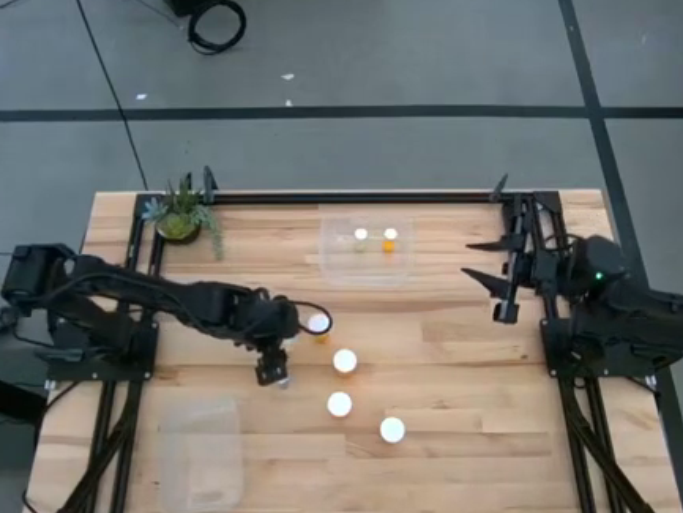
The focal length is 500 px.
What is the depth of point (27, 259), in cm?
67.6
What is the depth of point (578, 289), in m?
0.81
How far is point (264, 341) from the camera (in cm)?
89.4
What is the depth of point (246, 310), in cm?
80.4
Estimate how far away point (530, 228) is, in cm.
79.7
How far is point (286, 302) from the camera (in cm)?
81.6
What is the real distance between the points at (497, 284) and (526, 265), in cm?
5.4
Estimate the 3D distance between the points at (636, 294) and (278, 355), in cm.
60.6
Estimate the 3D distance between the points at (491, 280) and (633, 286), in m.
0.23
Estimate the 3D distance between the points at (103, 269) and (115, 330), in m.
0.25
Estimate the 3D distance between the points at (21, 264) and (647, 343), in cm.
99.4
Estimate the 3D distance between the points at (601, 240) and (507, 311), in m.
0.17
